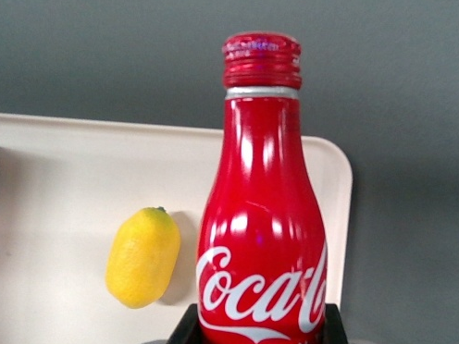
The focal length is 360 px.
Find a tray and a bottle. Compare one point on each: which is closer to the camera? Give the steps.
Tray: pixel (74, 178), depth ≈ 33.1 cm
Bottle: pixel (261, 264), depth ≈ 10.9 cm
Comparison: 10.9 < 33.1
Answer: bottle
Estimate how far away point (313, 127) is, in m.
0.31
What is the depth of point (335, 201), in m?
0.31
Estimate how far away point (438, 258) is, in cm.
30.1
